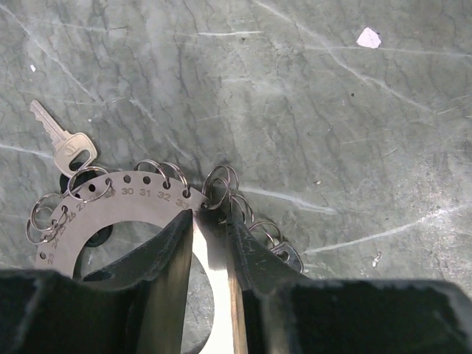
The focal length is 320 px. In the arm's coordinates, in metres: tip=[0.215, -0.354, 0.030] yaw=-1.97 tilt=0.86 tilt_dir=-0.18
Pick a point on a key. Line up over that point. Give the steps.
Key: pixel (71, 144)
Where the gripper would land: (217, 211)
Gap right in the picture ≈ -0.086 m
Gap up in the picture ≈ 0.036 m
Picture right, in the arm's axes = (cos(yaw), sin(yaw)) = (cos(-1.97), sin(-1.97)) = (-0.389, -0.921)
Picture up, in the arm's axes = (-sin(yaw), cos(yaw)) = (0.921, -0.389)
Move = gap right · picture right + gap up · picture up = -0.086 · (-0.389, -0.921) + 0.036 · (0.921, -0.389) = (0.067, 0.065) m
Goal = tip + move = (0.215, -0.354) + (0.067, 0.065) = (0.282, -0.289) m
Distance to move = √(0.067² + 0.065²) = 0.093 m
Already lined up (within 0.02 m)? 0.093 ≥ 0.02, so no
